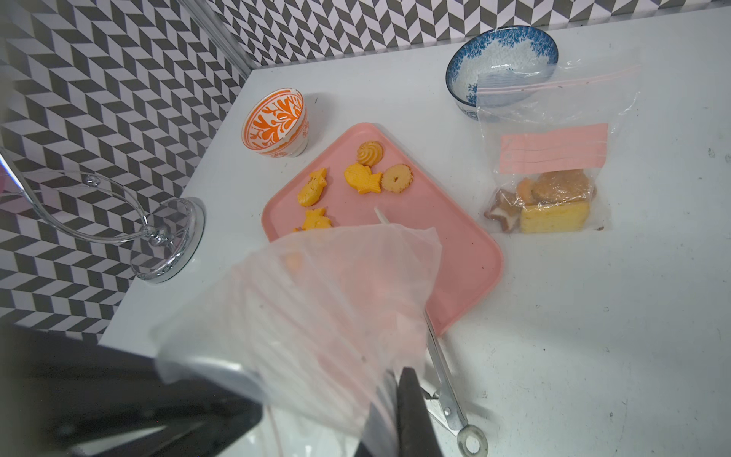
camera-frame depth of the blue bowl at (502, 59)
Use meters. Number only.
0.373
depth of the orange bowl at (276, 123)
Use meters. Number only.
0.459
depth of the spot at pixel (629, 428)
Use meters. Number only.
0.195
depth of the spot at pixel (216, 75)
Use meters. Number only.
0.627
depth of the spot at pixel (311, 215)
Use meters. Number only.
0.366
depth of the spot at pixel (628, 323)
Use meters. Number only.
0.218
